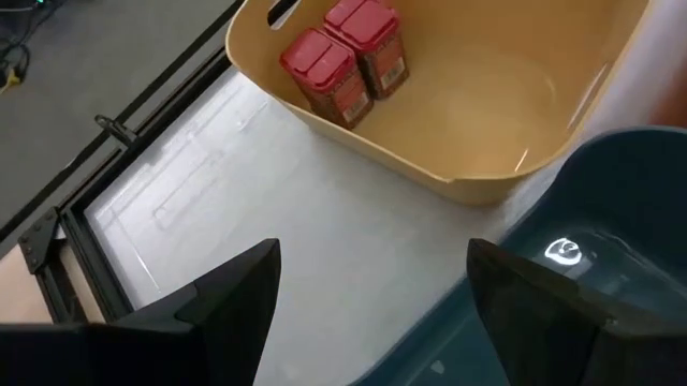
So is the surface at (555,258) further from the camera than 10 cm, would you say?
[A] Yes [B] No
A
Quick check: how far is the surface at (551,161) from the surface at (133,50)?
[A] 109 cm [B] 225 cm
B
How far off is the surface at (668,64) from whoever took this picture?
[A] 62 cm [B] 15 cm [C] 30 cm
C
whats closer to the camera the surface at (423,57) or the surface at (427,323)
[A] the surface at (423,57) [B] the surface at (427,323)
B
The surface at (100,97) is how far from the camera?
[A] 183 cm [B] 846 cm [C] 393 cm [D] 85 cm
A
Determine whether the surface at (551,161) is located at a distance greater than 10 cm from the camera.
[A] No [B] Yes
B
